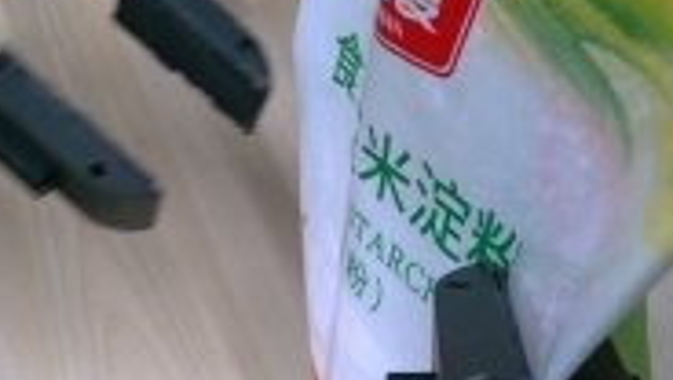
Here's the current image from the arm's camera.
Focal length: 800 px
Need to know if the surface at (x=576, y=63) is further from the camera than the surface at (x=53, y=290). (Y/N)
Answer:
N.
Need to know if the surface at (x=616, y=235) is further from the camera than the surface at (x=290, y=305). (Y/N)
Answer:
N.
Need to know if the surface at (x=272, y=129) is further from the camera than the surface at (x=546, y=60). (Y/N)
Answer:
Y.
Estimate how far from the lens the surface at (x=93, y=140) is.
Answer:
The depth is 15.7 centimetres.
how far is the surface at (x=616, y=235) from the surface at (x=93, y=140) in real life
Answer:
10.9 centimetres or so.
Work out how far the surface at (x=546, y=60) is from the surface at (x=53, y=290).
Answer:
22.2 centimetres or so.
